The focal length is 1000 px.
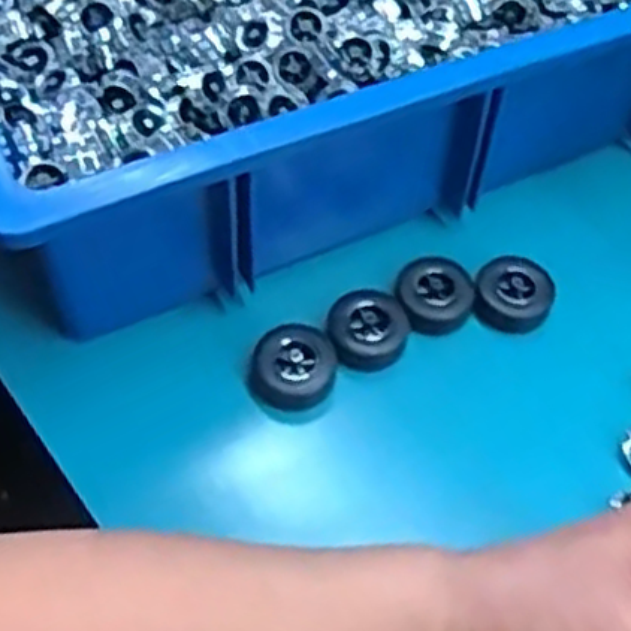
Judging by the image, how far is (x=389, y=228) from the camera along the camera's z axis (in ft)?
1.71

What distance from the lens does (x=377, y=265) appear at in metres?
0.53

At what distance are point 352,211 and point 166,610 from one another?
0.753 ft

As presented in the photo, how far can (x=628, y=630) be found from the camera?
1.079 ft

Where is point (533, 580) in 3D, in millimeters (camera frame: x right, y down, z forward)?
(74, 89, 347)

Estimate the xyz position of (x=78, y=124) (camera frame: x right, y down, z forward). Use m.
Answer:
(-0.119, -0.097, 0.503)

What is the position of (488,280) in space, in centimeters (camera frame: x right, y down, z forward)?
(8.6, -1.8, 49.4)

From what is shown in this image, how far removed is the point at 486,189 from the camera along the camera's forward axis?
52.9 centimetres

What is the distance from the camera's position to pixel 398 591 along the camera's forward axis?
1.172 ft

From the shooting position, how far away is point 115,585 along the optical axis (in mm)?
347

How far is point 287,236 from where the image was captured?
19.66 inches

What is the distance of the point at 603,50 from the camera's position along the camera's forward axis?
1.504ft

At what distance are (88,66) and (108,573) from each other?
31.2 centimetres

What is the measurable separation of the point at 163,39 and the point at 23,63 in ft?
0.27

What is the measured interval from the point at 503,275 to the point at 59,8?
11.62 inches

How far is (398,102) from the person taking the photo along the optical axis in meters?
0.42

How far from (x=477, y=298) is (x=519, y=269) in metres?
0.03
